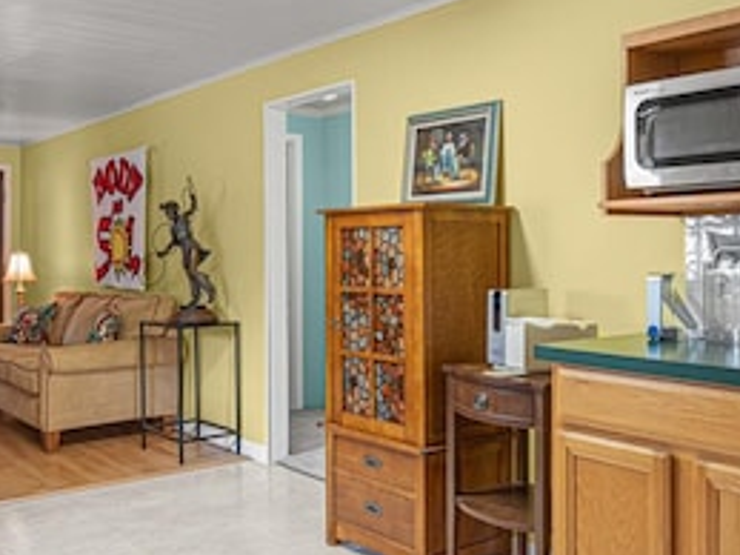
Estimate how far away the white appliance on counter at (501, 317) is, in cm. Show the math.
Edge pixels: (503, 288), (503, 366)
Real size ≈ 28.4 cm
Apparent size = 366 - 288 = 78 px
Focal length ≈ 850 px
Depth = focal length · real size / apparent size = 850 · 28.4 / 78 = 309.5 cm
